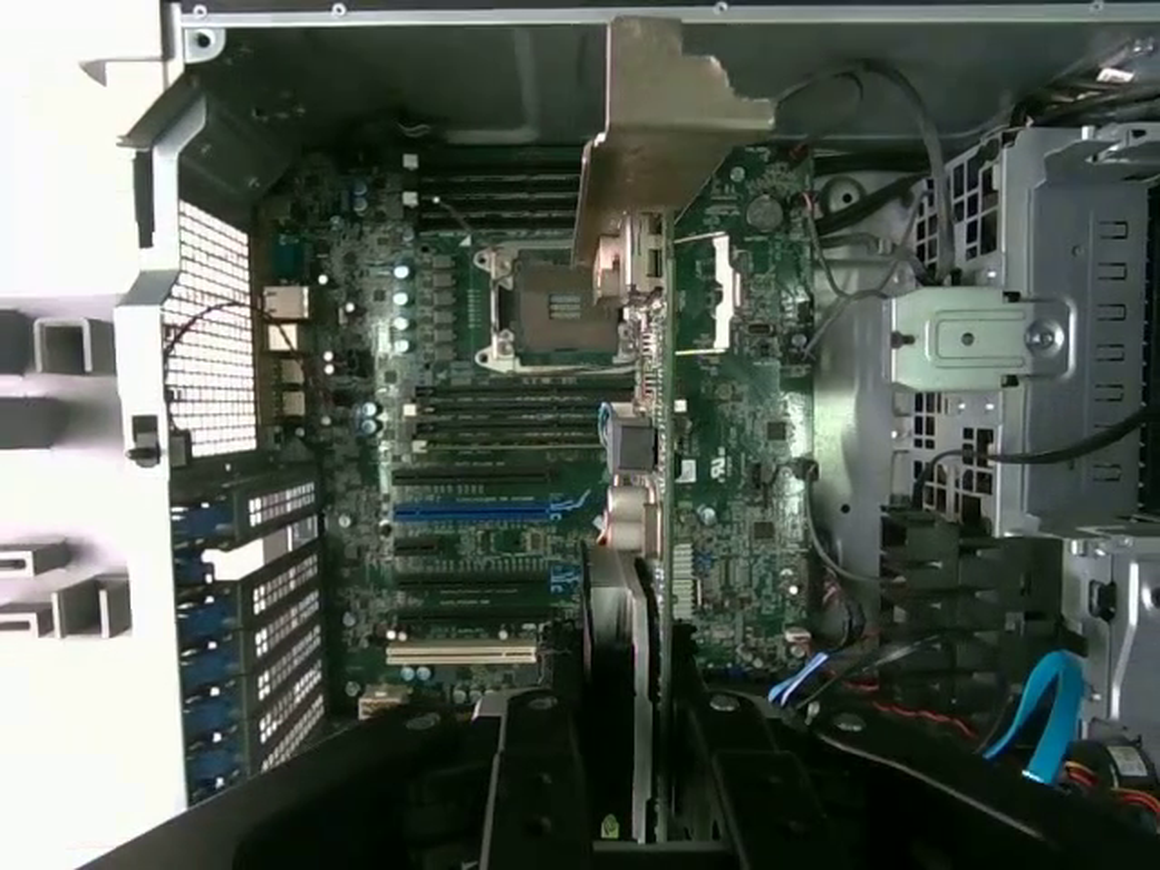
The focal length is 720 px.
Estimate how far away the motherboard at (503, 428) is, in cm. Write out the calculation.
Physical size: about 29.9 cm
Edges: (287, 434), (810, 421)
Size in the image = sqrt((810 - 287)^2 + (434 - 421)^2) = 523 px
Distance = focal length * physical size / size in the image = 720 * 29.9 / 523 = 41.2 cm
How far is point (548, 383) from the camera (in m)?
0.41
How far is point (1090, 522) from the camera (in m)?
0.31
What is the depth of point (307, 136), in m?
0.38
